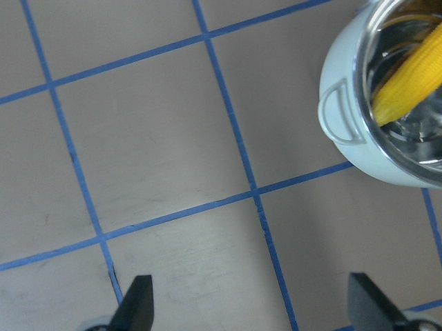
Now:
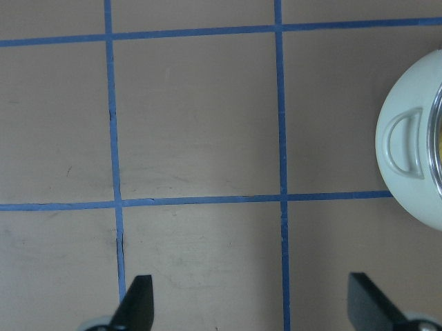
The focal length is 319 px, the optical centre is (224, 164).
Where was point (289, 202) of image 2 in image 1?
[261, 195]
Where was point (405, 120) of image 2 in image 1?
[334, 93]
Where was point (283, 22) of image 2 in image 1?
[209, 29]
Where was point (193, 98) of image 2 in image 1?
[145, 121]
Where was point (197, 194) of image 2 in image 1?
[172, 210]
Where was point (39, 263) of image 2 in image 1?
[42, 313]
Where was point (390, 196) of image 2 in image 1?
[351, 165]
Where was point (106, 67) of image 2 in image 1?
[56, 113]
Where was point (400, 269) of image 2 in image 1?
[381, 230]
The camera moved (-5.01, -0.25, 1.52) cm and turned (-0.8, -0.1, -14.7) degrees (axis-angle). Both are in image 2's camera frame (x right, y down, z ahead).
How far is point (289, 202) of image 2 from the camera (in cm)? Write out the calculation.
In image 1: (261, 195)
Lens distortion: small
Without the rotation = (261, 195) rotated by (0.8, 0.1, 14.7) degrees = (253, 199)
Shift in x = 253 − 289 = -36 px
Pixels from centre = 253 − 224 = 29 px
Depth = (focal length × move right − pixels from centre × move ahead) ÷ shift = (319 × (-5.01) − 29 × 1.52) ÷ (-36) = (-1598.19 − 44.08) ÷ (-36) = -1642.27 ÷ (-36) = 45.6 cm
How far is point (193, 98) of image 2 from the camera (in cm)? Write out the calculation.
In image 1: (145, 121)
Lens distortion: small
Without the rotation = (145, 121) rotated by (0.8, 0.1, 14.7) degrees = (159, 98)
Shift in x = 159 − 193 = -34 px
Pixels from centre = 159 − 224 = -65 px
Depth = (focal length × move right − pixels from centre × move ahead) ÷ shift = (319 × (-5.01) − (-65) × 1.52) ÷ (-34) = (-1598.19 − (-98.8)) ÷ (-34) = -1499.39 ÷ (-34) = 44.1 cm
